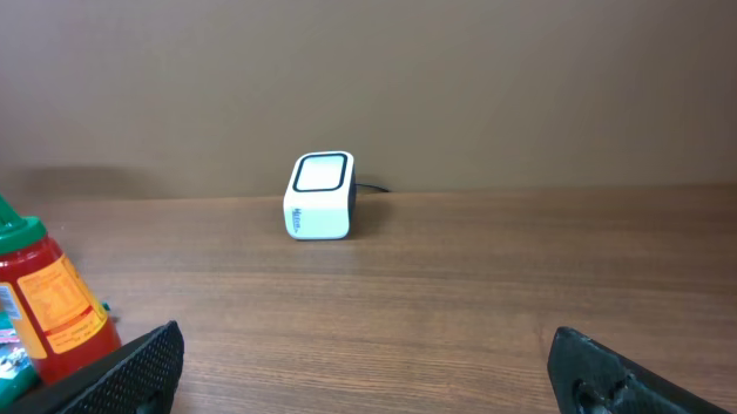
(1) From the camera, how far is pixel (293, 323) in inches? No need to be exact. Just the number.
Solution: 15
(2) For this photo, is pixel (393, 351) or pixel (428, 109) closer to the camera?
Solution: pixel (393, 351)
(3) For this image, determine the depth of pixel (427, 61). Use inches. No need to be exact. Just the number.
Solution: 21
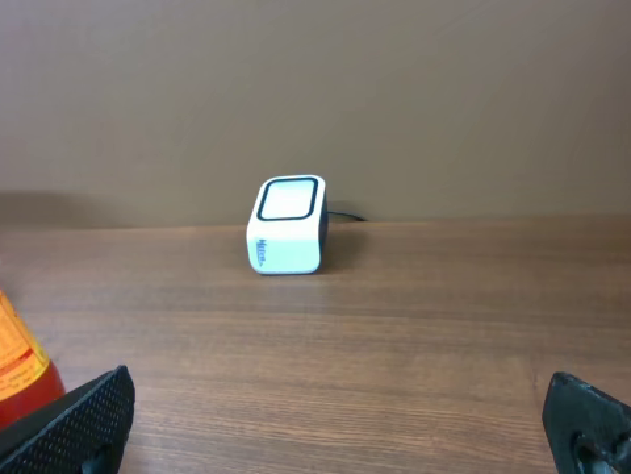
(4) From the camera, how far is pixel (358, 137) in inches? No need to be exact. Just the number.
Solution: 23
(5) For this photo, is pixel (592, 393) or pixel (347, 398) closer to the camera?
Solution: pixel (592, 393)
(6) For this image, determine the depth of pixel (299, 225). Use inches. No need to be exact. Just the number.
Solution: 20
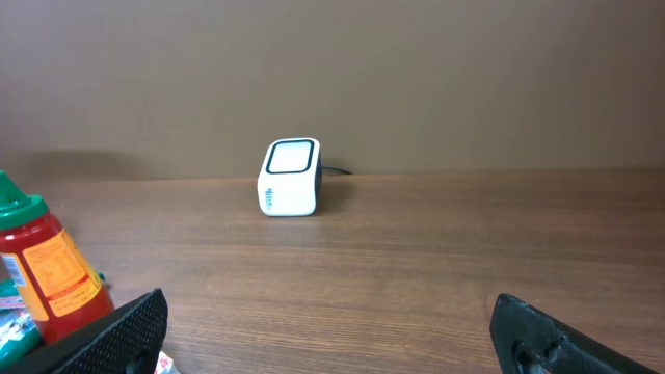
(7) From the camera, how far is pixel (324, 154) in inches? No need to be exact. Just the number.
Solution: 25
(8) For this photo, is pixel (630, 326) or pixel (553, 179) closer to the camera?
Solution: pixel (630, 326)
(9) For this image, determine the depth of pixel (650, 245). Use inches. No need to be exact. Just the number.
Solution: 15
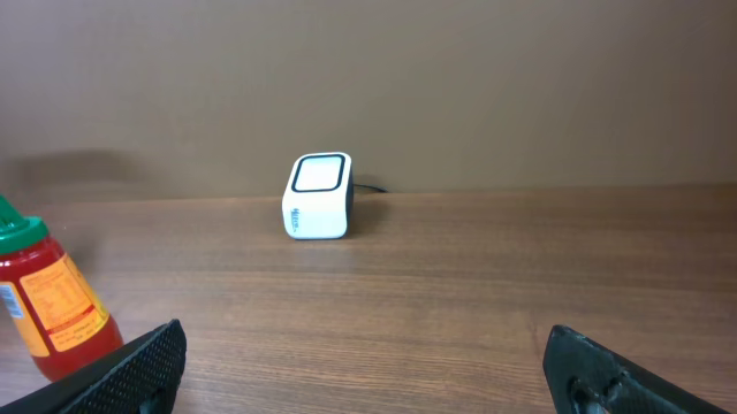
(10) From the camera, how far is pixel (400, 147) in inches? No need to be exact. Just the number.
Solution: 24
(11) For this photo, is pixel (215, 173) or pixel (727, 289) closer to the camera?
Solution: pixel (727, 289)
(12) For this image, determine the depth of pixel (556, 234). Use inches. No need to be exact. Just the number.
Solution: 19
